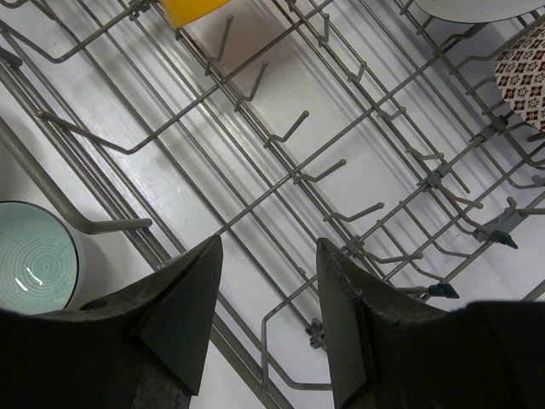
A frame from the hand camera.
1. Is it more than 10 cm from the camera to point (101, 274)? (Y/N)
Y
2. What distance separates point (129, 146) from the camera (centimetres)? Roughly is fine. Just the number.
34
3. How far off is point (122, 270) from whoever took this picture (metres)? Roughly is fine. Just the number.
0.33
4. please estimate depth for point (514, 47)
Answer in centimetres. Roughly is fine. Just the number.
27
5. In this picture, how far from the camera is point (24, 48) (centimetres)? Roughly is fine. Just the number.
34
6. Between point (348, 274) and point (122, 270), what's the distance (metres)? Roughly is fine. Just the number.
0.30
